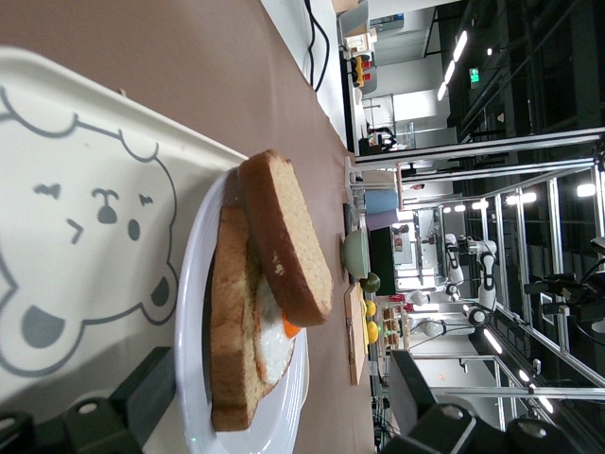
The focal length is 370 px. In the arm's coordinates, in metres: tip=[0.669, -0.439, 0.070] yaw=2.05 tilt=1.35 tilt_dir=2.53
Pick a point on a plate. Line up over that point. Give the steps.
Plate: at (194, 313)
Going straight down, the gripper lands at: (205, 371)
Error right in the picture ≈ -0.017 m
Error up in the picture ≈ 0.024 m
Picture right, in the arm's axes = (cos(yaw), sin(yaw)) = (cos(2.05), sin(2.05)) = (-0.461, 0.887)
Picture up, in the arm's axes = (-sin(yaw), cos(yaw)) = (-0.887, -0.461)
Move = error right · picture right + error up · picture up = -0.017 · (-0.461, 0.887) + 0.024 · (-0.887, -0.461) = (-0.013, -0.026) m
Target = tip + move = (0.669, -0.439) + (-0.013, -0.026) = (0.656, -0.465) m
Length of the move = √((-0.013)² + (-0.026)²) = 0.029 m
Lined up before the move (within 0.02 m)? 0.029 ≥ 0.02, so no
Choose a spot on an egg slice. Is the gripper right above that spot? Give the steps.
Egg slice: at (274, 342)
Going straight down, the gripper lands at: (205, 371)
Error right in the picture ≈ 0.058 m
Error up in the picture ≈ 0.016 m
Picture right, in the arm's axes = (cos(yaw), sin(yaw)) = (cos(2.05), sin(2.05)) = (-0.461, 0.887)
Picture up, in the arm's axes = (-sin(yaw), cos(yaw)) = (-0.887, -0.461)
Move = error right · picture right + error up · picture up = 0.058 · (-0.461, 0.887) + 0.016 · (-0.887, -0.461) = (-0.041, 0.044) m
Target = tip + move = (0.669, -0.439) + (-0.041, 0.044) = (0.628, -0.395) m
Length of the move = √((-0.041)² + 0.044²) = 0.060 m
Lined up (within 0.02 m)? 0.060 ≥ 0.02, so no
